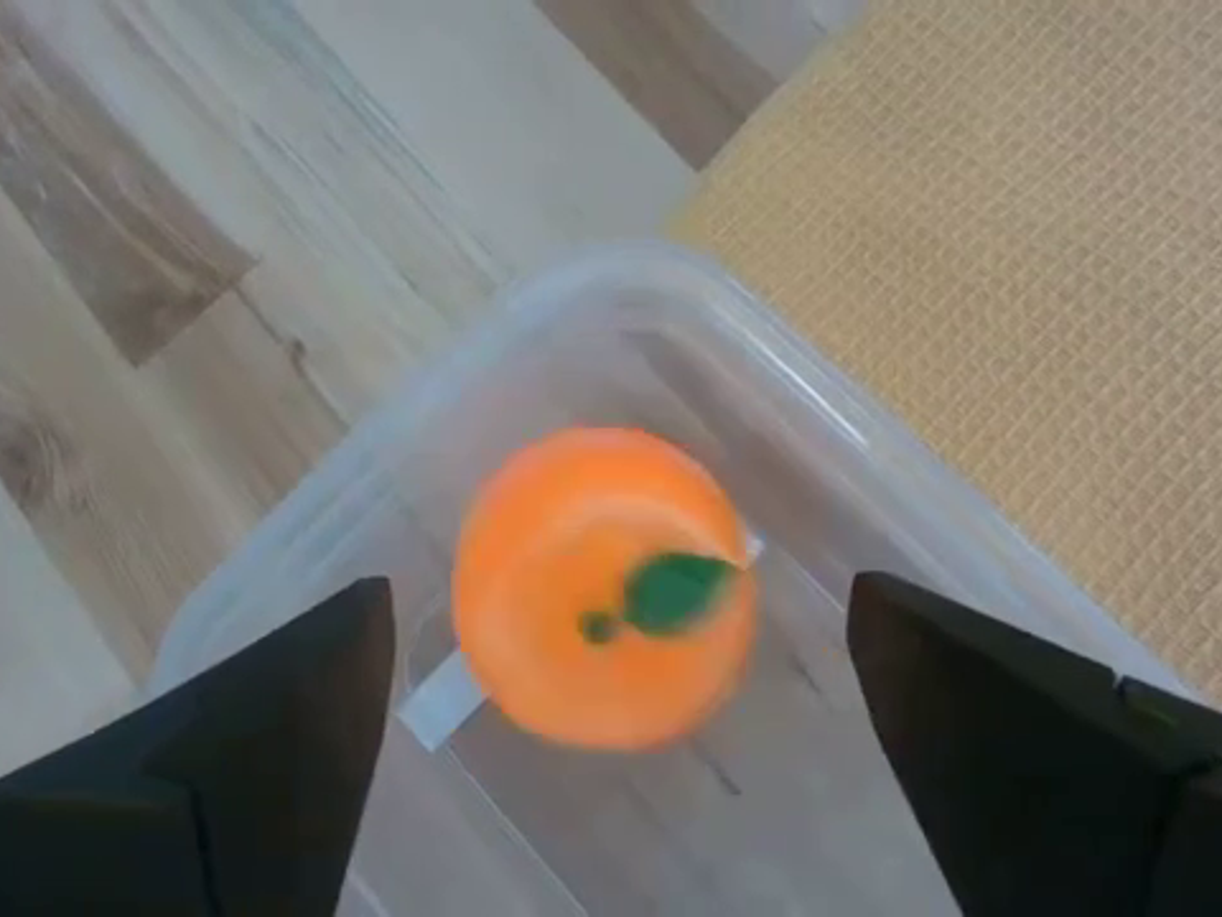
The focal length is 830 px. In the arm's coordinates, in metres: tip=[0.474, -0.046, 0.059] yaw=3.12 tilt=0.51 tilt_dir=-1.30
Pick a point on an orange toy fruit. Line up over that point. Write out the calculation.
Orange toy fruit: pixel (602, 620)
Where the gripper would land: (634, 600)
Offset right in the image ≈ -0.005 m
Offset up in the image ≈ -0.003 m
Image right, in the arm's axes = (cos(yaw), sin(yaw)) = (cos(3.12), sin(3.12)) = (-1.000, 0.022)
Image up, in the arm's axes = (-sin(yaw), cos(yaw)) = (-0.022, -1.000)
Move = offset right × image right + offset up × image up = -0.005 × (-1.000, 0.022) + (-0.003) × (-0.022, -1.000) = (0.005, 0.003) m
Goal = tip + move = (0.474, -0.046) + (0.005, 0.003) = (0.479, -0.043) m
Distance to move = √(0.005² + 0.003²) = 0.006 m
Lined up before moving (within 0.02 m)? 0.006 < 0.02, so yes
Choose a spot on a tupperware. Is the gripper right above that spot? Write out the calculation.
Tupperware: pixel (568, 304)
Where the gripper would land: (634, 600)
Offset right in the image ≈ -0.010 m
Offset up in the image ≈ 0.048 m
Image right, in the arm's axes = (cos(yaw), sin(yaw)) = (cos(3.12), sin(3.12)) = (-1.000, 0.022)
Image up, in the arm's axes = (-sin(yaw), cos(yaw)) = (-0.022, -1.000)
Move = offset right × image right + offset up × image up = -0.010 × (-1.000, 0.022) + 0.048 × (-0.022, -1.000) = (0.009, -0.048) m
Goal = tip + move = (0.474, -0.046) + (0.009, -0.048) = (0.483, -0.094) m
Distance to move = √(0.009² + (-0.048)²) = 0.049 m
Lined up (within 0.02 m)? 0.049 ≥ 0.02, so no
